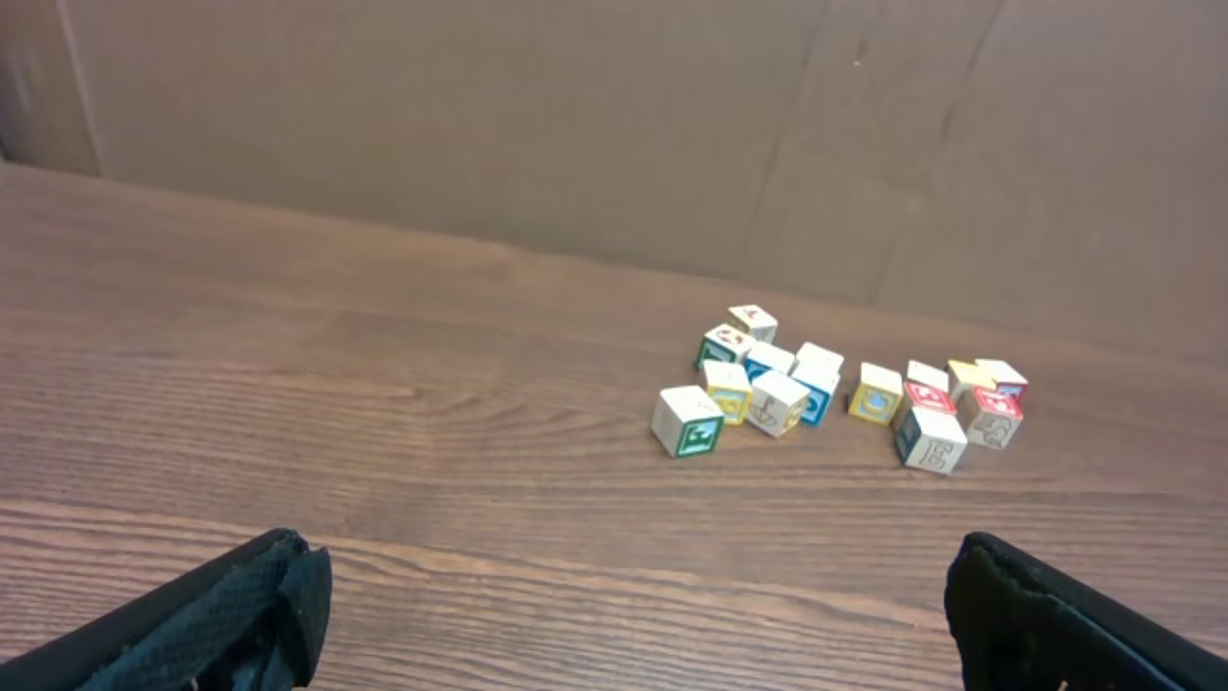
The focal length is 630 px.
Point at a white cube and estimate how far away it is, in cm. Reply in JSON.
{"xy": [778, 405], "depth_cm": 40.6}
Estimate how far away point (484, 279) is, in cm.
53.8
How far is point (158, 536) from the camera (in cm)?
26.8
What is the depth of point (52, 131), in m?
0.58
